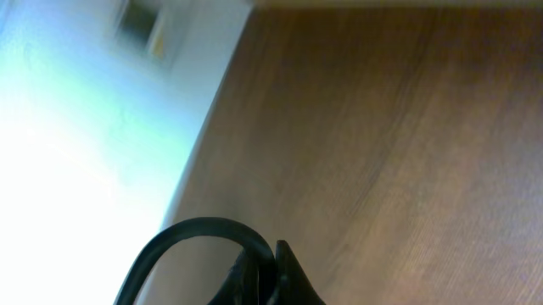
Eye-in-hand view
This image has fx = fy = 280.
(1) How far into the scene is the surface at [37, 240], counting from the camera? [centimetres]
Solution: 47.8 cm
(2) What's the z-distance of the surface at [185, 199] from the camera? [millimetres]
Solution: 645 mm
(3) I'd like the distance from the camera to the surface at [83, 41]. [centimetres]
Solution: 43.8 cm
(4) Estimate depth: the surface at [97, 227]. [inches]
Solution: 21.6 in
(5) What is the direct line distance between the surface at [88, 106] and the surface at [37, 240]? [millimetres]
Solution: 252 mm
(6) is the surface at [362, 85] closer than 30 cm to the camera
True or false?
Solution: false
